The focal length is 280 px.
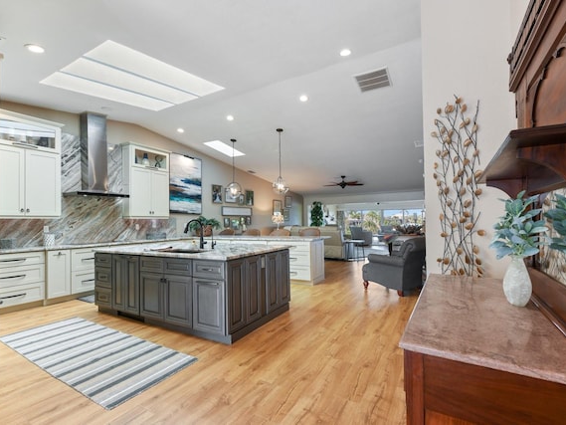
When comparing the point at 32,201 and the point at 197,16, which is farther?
the point at 32,201

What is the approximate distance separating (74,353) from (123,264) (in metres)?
1.10

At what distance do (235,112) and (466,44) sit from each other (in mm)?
4485

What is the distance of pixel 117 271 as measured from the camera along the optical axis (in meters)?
3.70

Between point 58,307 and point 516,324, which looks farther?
point 58,307

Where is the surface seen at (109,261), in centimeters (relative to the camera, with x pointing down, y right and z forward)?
(64, -225, 379)

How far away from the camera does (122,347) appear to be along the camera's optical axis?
284cm

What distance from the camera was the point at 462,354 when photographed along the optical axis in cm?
72

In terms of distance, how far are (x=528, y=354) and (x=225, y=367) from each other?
223cm

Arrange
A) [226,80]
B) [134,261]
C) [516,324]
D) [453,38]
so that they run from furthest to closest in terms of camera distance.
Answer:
[226,80]
[134,261]
[453,38]
[516,324]

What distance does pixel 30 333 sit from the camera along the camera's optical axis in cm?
329

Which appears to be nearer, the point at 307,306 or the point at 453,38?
the point at 453,38

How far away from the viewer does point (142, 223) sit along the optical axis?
653 cm

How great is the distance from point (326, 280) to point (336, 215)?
7.99 m

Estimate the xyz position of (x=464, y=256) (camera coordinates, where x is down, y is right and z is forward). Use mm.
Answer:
(313, 1296, 1978)

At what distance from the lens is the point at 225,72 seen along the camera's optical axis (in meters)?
4.07

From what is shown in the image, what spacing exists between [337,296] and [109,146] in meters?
5.36

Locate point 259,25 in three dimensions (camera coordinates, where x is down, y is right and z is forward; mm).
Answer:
(-1950, -243, 2973)

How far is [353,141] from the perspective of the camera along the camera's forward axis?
6.77m

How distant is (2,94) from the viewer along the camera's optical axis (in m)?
4.31

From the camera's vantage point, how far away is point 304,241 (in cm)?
544

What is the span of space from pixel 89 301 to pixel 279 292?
10.5 feet

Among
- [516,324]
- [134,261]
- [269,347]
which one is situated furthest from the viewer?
[134,261]
